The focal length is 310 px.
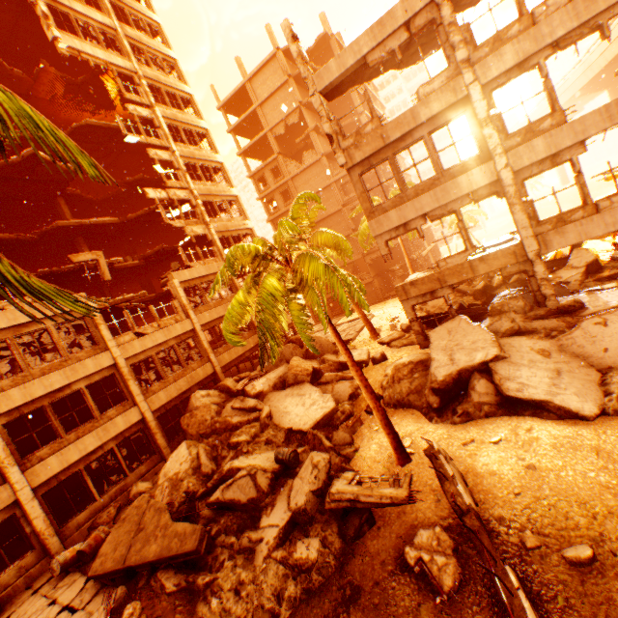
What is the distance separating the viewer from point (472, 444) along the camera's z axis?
8352 mm

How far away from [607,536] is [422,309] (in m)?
17.5

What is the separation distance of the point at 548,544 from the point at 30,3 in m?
31.4

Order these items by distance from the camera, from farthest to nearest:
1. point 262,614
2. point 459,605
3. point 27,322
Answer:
point 27,322 > point 262,614 > point 459,605

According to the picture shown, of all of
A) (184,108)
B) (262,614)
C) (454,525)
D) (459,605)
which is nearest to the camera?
(459,605)

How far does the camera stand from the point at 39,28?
19.6 m

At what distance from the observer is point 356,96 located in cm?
3700

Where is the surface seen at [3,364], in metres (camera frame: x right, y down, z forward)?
(-22.45, 4.08, 22.70)

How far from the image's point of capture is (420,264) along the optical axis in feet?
124

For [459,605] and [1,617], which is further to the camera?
[1,617]

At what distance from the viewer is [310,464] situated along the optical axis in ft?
30.7

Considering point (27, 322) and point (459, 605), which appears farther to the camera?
point (27, 322)

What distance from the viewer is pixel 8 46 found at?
19875 millimetres

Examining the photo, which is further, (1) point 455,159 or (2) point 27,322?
(1) point 455,159

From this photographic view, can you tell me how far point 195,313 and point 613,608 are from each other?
19.7m

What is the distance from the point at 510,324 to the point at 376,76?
11.8m

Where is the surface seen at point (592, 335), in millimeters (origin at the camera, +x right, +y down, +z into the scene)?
(8334, 781, 9086)

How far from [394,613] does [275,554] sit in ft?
10.9

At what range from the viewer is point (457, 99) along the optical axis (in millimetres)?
10586

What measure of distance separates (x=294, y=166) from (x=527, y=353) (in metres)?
34.9

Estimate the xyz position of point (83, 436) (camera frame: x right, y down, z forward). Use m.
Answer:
(-9.61, 5.45, 13.16)

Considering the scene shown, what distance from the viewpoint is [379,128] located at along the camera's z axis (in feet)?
39.0

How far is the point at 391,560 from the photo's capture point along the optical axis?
6.76 metres
